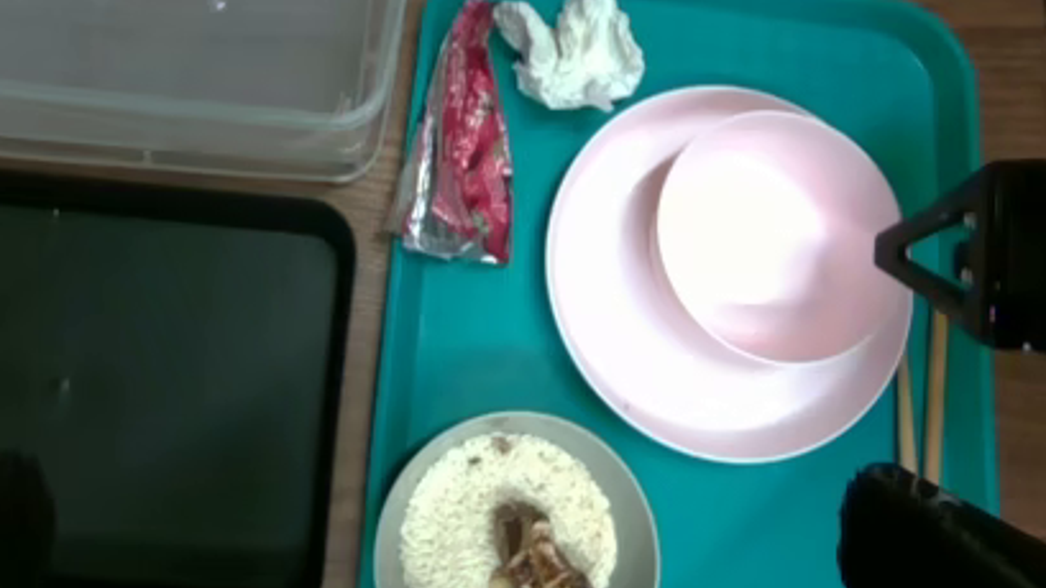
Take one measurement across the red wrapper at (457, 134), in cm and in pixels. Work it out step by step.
True size ≈ 12.7 cm
Opposite edges: (450, 256), (465, 3)
Size in the image = √((465 − 450)² + (256 − 3)²) = 253 px
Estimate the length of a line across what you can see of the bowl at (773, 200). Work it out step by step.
True size ≈ 12.5 cm
Opposite edges: (767, 114), (790, 363)
Size in the image = √((790 − 767)² + (363 − 114)²) = 250 px
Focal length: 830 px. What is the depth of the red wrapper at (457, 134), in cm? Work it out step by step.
Depth = focal length × true size ÷ size in the image = 830 × 12.7 ÷ 253 = 41.7 cm
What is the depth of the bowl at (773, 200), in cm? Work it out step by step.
Depth = focal length × true size ÷ size in the image = 830 × 12.5 ÷ 250 = 41.5 cm
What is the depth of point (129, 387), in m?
0.39
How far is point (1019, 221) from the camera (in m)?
0.28
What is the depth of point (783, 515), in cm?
40.2
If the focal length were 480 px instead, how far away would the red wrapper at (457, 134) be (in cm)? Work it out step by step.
Depth = focal length × true size ÷ size in the image = 480 × 12.7 ÷ 253 = 24.1 cm
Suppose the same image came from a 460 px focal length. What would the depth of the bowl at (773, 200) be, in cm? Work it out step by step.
Depth = focal length × true size ÷ size in the image = 460 × 12.5 ÷ 250 = 23.0 cm
